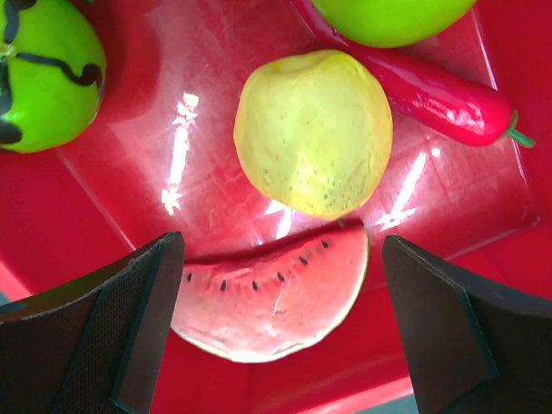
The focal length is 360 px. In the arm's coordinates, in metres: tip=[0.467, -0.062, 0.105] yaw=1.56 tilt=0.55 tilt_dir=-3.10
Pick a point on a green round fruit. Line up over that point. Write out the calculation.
Green round fruit: pixel (378, 12)
Going straight down, the gripper lands at: (288, 185)
Offset right in the image ≈ 0.035 m
Offset up in the image ≈ 0.089 m
Image right, in the arm's axes = (cos(yaw), sin(yaw)) = (cos(1.56), sin(1.56)) = (0.011, 1.000)
Image up, in the arm's axes = (-sin(yaw), cos(yaw)) = (-1.000, 0.011)
Move = offset right × image right + offset up × image up = 0.035 × (0.011, 1.000) + 0.089 × (-1.000, 0.011) = (-0.089, 0.036) m
Target = tip + move = (0.467, -0.062) + (-0.089, 0.036) = (0.378, -0.026) m
Distance to move = √((-0.089)² + 0.036²) = 0.096 m
Already lined up (within 0.02 m)? 0.096 ≥ 0.02, so no
